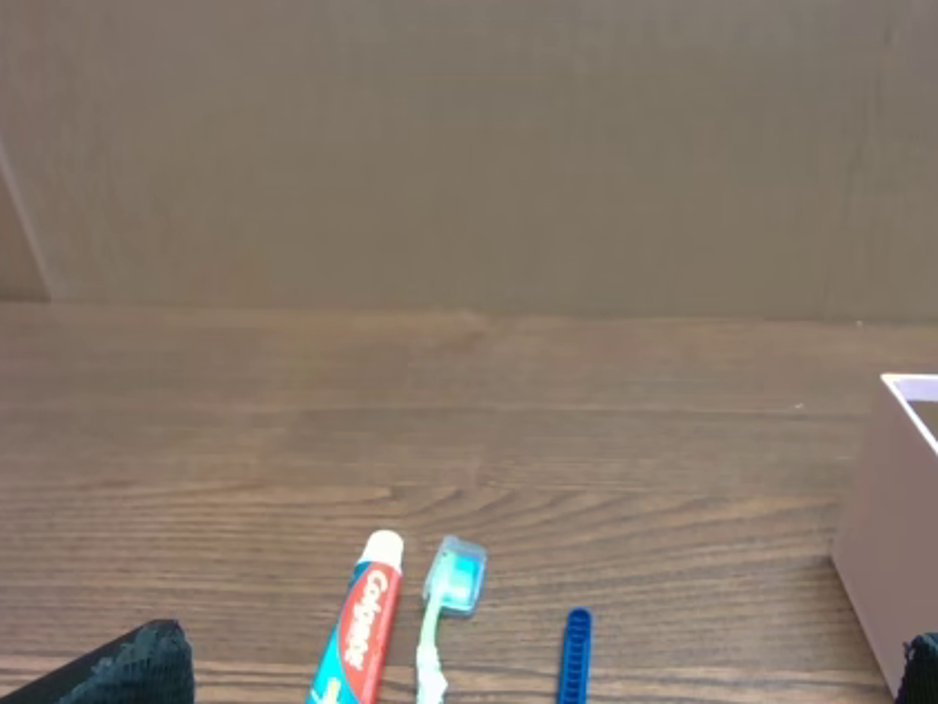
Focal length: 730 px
From the end effector fingertips to the toothbrush @ <457, 566> it is 246 millimetres.
